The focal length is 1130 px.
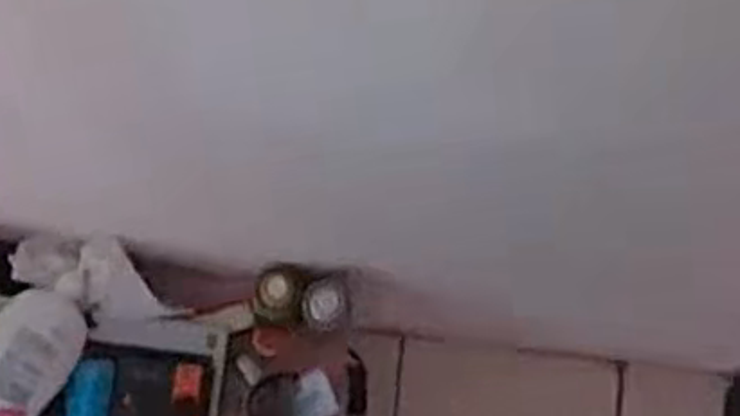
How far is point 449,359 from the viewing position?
158.9 centimetres

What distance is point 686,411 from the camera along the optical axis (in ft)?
5.417

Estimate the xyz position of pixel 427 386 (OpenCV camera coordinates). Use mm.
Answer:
(80, 251, 1584)

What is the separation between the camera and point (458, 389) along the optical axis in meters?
1.590

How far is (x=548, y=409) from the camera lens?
63.60 inches

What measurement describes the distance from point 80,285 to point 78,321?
3.8 cm

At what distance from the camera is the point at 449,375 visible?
5.204ft

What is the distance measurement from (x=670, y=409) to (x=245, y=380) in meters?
0.696

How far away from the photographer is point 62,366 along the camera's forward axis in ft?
3.748

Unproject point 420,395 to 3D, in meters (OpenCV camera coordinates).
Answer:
(0.070, 0.263, 1.580)

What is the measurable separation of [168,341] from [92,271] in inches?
4.53

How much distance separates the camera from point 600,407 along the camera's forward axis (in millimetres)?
1629

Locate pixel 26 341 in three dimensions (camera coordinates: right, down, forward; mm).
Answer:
(-350, 136, 1123)

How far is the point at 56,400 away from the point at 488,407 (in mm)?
675

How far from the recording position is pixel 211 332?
1.241 metres

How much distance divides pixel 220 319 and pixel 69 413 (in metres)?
0.196

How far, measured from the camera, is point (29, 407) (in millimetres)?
1123

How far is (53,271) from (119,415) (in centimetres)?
17.0
